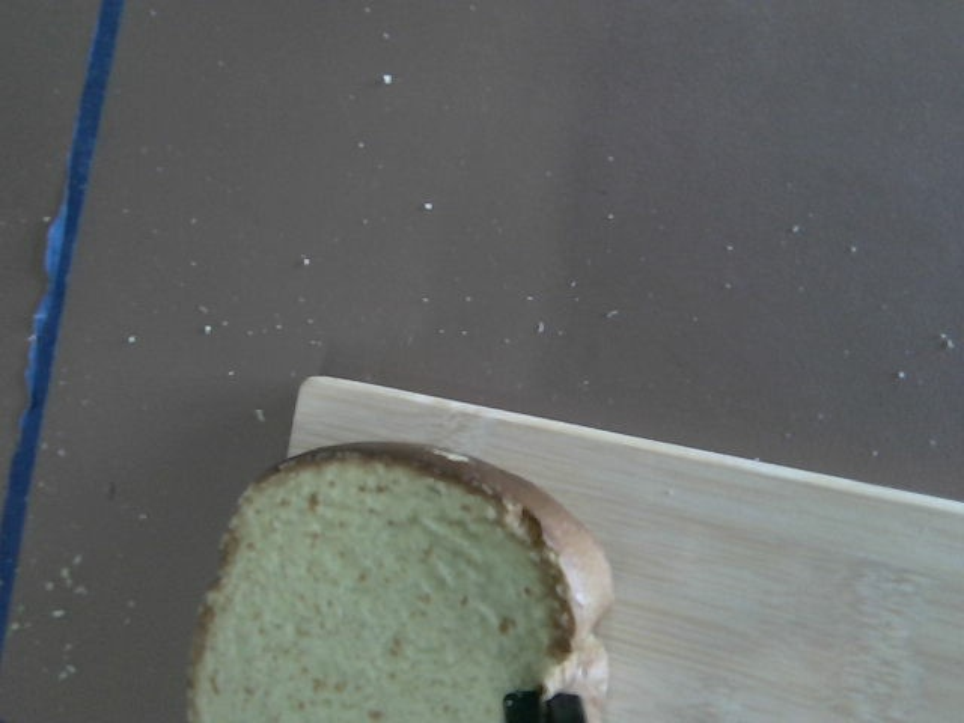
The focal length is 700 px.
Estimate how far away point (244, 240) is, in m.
0.23
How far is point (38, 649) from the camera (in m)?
0.25
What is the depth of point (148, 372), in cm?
23.9
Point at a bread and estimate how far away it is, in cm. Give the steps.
Location: (402, 583)
Opposite edges: (217, 582), (610, 582)
Size in the image = 610 - 217 = 393 px
Real size: about 9.8 cm
Distance from the camera = focal length * real size / size in the image = 700 * 9.8 / 393 = 17.5 cm
